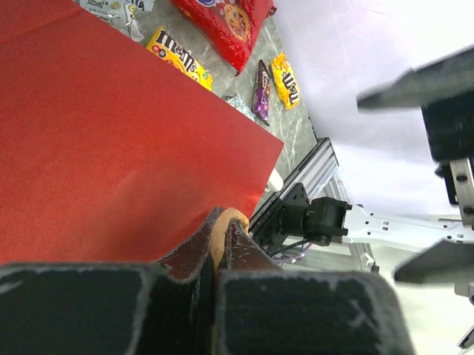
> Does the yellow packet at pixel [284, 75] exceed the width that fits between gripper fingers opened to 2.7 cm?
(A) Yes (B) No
(A)
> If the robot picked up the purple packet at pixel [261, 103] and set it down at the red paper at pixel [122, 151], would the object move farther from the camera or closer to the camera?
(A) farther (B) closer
(B)
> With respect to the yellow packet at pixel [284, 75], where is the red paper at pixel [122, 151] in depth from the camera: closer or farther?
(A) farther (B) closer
(B)
